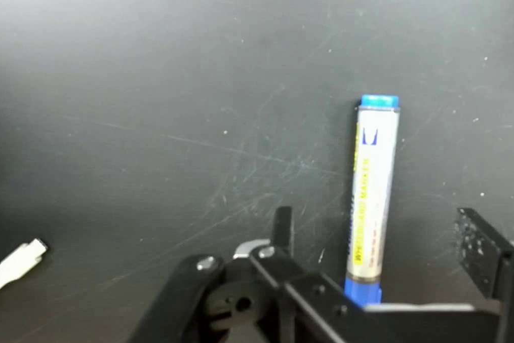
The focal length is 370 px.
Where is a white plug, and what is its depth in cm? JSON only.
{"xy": [20, 268], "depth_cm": 19.3}
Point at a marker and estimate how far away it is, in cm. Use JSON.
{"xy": [374, 187], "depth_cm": 17.9}
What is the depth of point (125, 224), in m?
0.19
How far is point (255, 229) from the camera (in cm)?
19.7
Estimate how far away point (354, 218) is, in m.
0.19
